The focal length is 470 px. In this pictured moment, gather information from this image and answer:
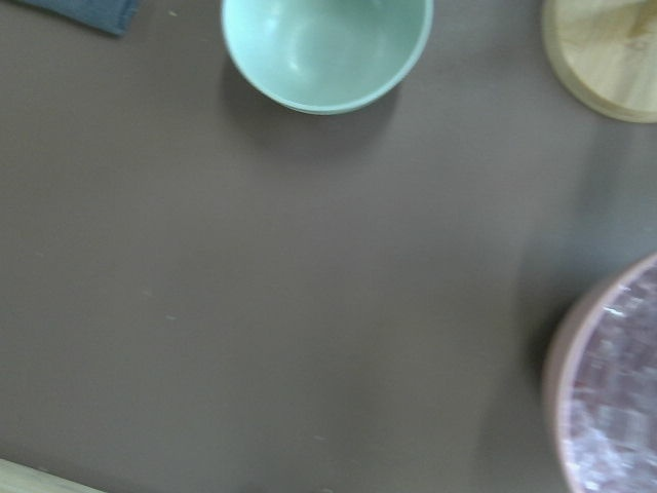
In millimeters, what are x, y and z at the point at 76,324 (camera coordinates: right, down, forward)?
(-194, 60, 362)

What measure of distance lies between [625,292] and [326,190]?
20.4cm

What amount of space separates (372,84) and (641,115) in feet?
0.64

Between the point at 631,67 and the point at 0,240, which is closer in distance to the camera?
the point at 631,67

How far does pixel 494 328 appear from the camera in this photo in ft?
1.14

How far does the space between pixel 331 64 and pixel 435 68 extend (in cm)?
7.9

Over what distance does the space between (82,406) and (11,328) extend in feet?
0.27

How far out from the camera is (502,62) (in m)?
0.35

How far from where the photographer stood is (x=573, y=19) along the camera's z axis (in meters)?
0.34

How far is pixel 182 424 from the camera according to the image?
1.168 feet

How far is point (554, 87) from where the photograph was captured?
13.83 inches

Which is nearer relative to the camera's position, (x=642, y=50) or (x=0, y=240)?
(x=642, y=50)

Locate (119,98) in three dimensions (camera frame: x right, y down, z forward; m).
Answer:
(-0.163, -0.114, 0.367)

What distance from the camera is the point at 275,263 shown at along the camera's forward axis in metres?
0.36

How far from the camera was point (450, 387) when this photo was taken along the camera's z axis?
0.35 m

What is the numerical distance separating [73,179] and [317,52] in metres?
0.21

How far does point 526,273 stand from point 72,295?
1.120 feet

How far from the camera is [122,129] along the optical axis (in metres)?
0.37

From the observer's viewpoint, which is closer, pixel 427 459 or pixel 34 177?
pixel 427 459

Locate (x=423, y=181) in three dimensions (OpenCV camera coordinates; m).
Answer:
(0.070, -0.047, 0.354)

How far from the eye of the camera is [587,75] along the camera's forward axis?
0.34m
